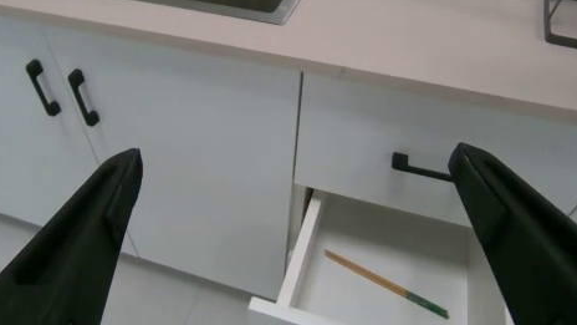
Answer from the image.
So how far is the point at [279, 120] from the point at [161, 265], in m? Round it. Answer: 0.71
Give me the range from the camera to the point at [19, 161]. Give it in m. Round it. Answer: 0.85
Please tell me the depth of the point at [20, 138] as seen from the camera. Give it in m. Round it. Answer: 0.79
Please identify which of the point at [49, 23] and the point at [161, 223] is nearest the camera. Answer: point at [49, 23]
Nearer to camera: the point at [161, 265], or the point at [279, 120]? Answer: point at [279, 120]
